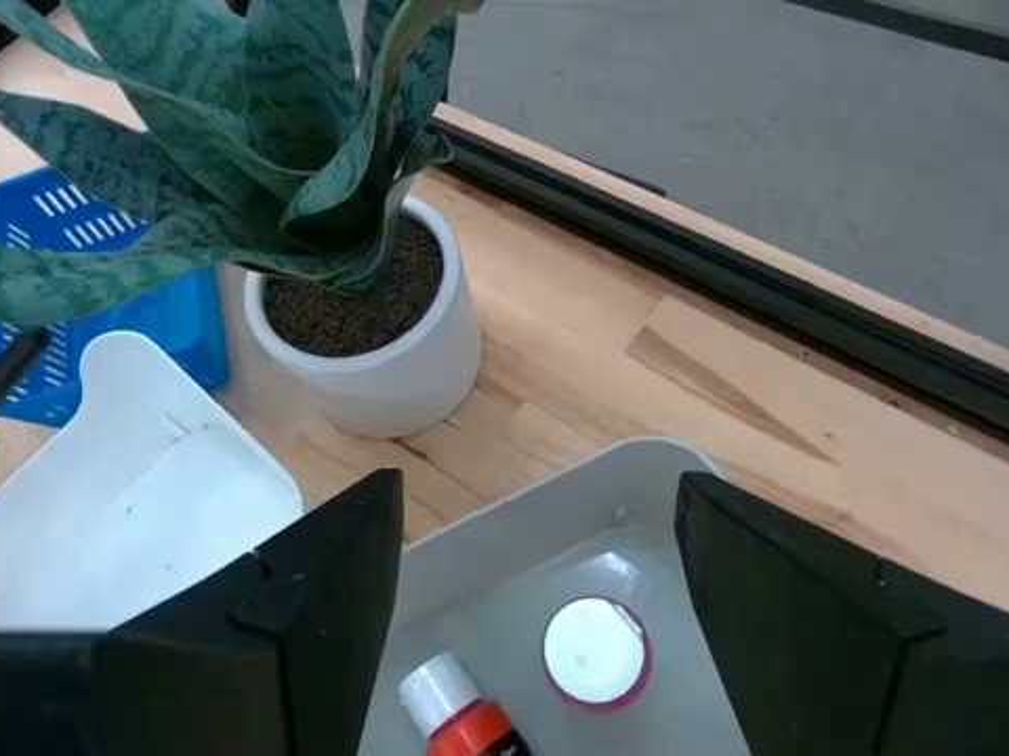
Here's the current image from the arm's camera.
To place the white cap at (438, 691) at the potted plant, the robot would have to move it horizontally to the left in the image.
In this picture, the red bottle is positioned, with respect to the potted plant, to the right.
Vertical direction in the photo, the white cap at (438, 691) to the potted plant: up.
For the potted plant versus the red bottle in the camera frame, the vertical direction is up.
